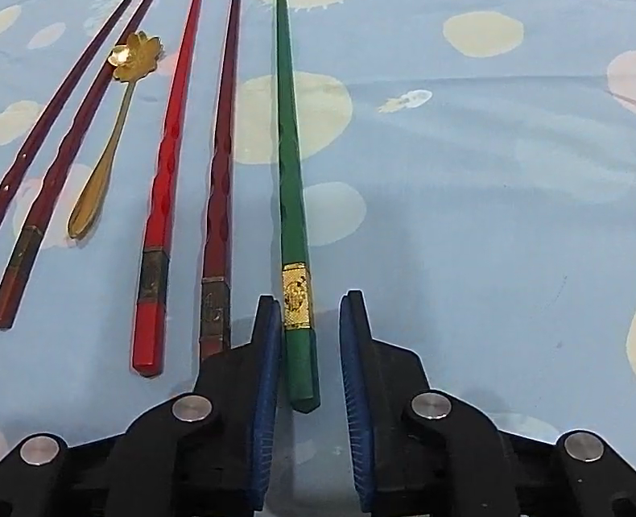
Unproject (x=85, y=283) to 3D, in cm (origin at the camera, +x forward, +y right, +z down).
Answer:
(15.2, -7.6, 1.0)

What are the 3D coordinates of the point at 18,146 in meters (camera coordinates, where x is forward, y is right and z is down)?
(0.201, -0.142, -0.048)

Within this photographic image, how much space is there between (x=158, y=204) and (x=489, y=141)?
0.113m

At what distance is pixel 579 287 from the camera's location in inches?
4.87

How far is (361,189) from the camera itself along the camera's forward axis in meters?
0.155

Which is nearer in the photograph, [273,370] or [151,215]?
[273,370]

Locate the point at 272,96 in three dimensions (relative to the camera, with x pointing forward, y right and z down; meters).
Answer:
(0.188, -0.018, -0.063)

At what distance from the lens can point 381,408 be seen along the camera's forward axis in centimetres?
7.8

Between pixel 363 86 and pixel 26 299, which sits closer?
pixel 26 299

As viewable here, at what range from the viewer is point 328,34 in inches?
8.07

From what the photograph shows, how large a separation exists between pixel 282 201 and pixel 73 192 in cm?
8.7

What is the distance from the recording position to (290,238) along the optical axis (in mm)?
147

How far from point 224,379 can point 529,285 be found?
8.4cm

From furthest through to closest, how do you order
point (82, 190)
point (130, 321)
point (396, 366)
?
1. point (82, 190)
2. point (130, 321)
3. point (396, 366)

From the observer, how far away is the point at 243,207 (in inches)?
6.25

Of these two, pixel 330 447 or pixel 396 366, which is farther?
pixel 330 447

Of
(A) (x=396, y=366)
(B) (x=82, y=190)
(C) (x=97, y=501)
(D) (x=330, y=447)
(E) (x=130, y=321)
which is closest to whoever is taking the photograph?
(C) (x=97, y=501)

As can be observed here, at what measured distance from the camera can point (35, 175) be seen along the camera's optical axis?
0.187 metres

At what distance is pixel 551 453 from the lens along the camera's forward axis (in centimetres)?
6.7

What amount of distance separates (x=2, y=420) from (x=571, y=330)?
6.58 inches

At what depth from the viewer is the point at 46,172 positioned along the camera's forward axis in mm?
187

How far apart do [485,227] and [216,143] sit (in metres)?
0.099

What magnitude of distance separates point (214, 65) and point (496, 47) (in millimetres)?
123
